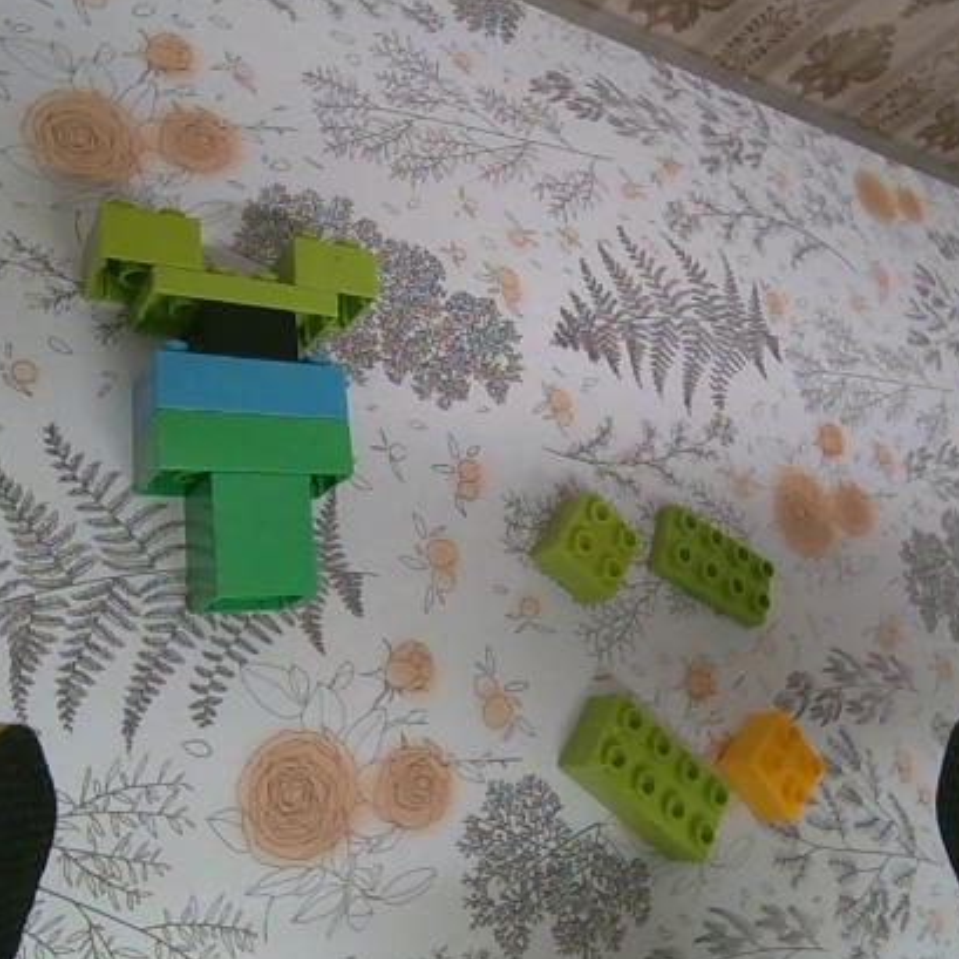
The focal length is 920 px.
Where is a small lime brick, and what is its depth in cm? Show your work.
Position in the image: (587, 545)
Edge pixels: (551, 518), (622, 575)
Size in the image = √((622 − 551)² + (575 − 518)²) = 91 px
Actual size ≈ 3.6 cm
Depth = focal length × actual size / size in the image = 920 × 3.6 / 91 = 36.4 cm
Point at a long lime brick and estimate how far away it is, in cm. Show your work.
Position in the image: (643, 774)
Edge pixels: (577, 717), (716, 836)
Size in the image = √((716 − 577)² + (836 − 717)²) = 183 px
Actual size ≈ 6.8 cm
Depth = focal length × actual size / size in the image = 920 × 6.8 / 183 = 34.2 cm
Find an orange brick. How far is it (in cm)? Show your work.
Position in the image: (767, 765)
Edge pixels: (741, 799), (802, 737)
Size in the image = √((802 − 741)² + (799 − 737)²) = 87 px
Actual size ≈ 3.6 cm
Depth = focal length × actual size / size in the image = 920 × 3.6 / 87 = 38.1 cm
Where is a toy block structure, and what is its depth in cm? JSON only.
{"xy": [240, 411], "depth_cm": 28.6}
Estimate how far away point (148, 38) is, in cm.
35.3
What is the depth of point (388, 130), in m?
0.403
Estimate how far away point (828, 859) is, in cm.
39.7
